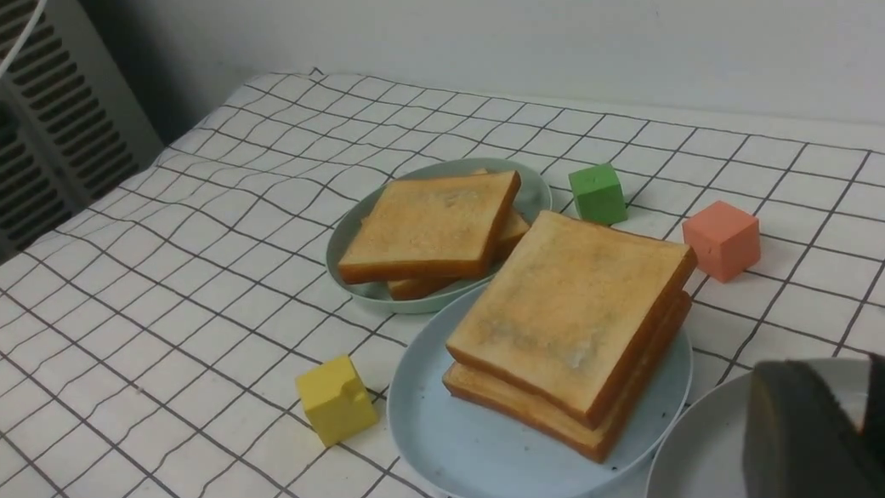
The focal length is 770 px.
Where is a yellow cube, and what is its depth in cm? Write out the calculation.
Pixel: (335, 399)
Opposite edges: (318, 367), (352, 435)
Span in pixels = sqrt((352 - 318)^2 + (435 - 367)^2) = 76 px
Real span: about 4.7 cm
Distance = focal length * real span / span in pixels = 770 * 4.7 / 76 = 47.6 cm
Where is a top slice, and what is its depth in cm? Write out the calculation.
Pixel: (562, 321)
Opposite edges: (520, 388), (615, 231)
Span in pixels = sqrt((615 - 520)^2 + (388 - 231)^2) = 184 px
Real span: about 11.2 cm
Distance = focal length * real span / span in pixels = 770 * 11.2 / 184 = 46.9 cm
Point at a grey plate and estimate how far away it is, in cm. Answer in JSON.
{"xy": [694, 483], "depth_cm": 39.6}
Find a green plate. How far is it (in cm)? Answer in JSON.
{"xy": [535, 195], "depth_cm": 63.0}
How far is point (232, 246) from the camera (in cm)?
69.5
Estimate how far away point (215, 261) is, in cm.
68.3
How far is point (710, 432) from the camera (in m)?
0.414
